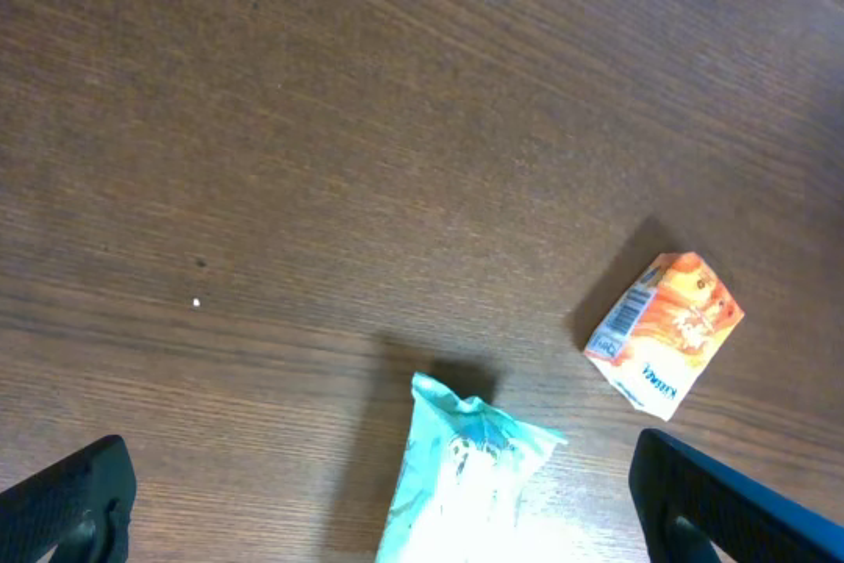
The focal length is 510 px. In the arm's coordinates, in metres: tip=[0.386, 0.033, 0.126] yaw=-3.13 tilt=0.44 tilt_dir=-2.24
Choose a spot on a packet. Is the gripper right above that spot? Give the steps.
Packet: at (660, 335)
Going straight down, the gripper lands at: (295, 322)
Gap right in the picture ≈ 0.180 m
Gap up in the picture ≈ -0.011 m
Picture right, in the arm's axes = (cos(yaw), sin(yaw)) = (cos(-3.13), sin(-3.13)) = (-1.000, -0.012)
Picture up, in the arm's axes = (-sin(yaw), cos(yaw)) = (0.012, -1.000)
Move = gap right · picture right + gap up · picture up = 0.180 · (-1.000, -0.012) + (-0.011) · (0.012, -1.000) = (-0.180, 0.009) m
Target = tip + move = (0.386, 0.033) + (-0.180, 0.009) = (0.206, 0.042) m
Length of the move = √((-0.180)² + 0.009²) = 0.180 m
Lined up (within 0.02 m)? 0.180 ≥ 0.02, so no
